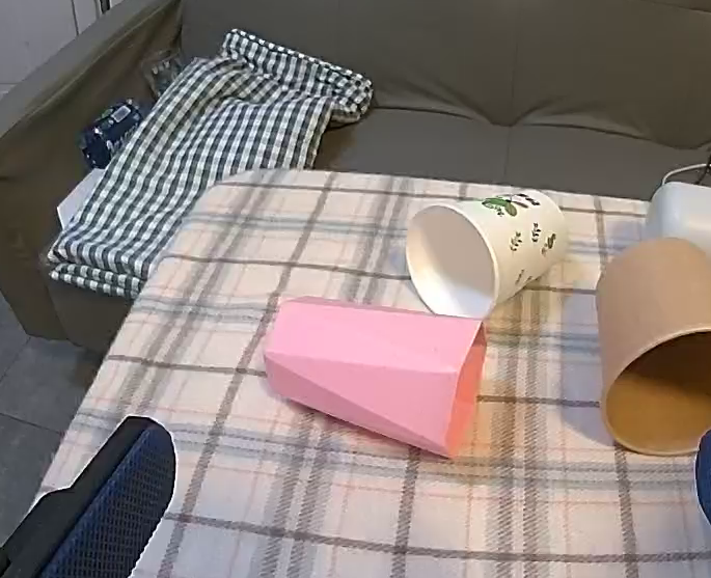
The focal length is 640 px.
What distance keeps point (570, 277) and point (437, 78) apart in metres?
0.661

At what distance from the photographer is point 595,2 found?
0.850m

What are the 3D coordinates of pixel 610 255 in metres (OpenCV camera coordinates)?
(0.174, -0.021, 0.413)

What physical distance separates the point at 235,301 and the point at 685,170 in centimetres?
76.1

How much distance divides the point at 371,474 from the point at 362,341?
6.5 centimetres

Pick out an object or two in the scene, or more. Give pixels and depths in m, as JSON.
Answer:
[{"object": "pink faceted cup", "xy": [380, 375], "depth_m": 0.276}]

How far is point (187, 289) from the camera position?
394 millimetres

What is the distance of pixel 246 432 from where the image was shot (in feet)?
1.029

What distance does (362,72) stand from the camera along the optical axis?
0.994 meters

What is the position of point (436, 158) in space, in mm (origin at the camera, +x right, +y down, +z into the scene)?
(113, -185, 888)

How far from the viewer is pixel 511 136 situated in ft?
3.066

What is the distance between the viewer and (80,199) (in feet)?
2.670

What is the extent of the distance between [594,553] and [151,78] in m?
0.984

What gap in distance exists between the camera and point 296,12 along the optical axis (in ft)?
3.185

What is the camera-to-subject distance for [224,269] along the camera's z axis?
407 millimetres

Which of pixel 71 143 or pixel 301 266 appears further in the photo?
pixel 71 143

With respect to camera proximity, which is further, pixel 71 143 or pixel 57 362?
pixel 57 362

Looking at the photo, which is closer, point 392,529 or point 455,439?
point 392,529
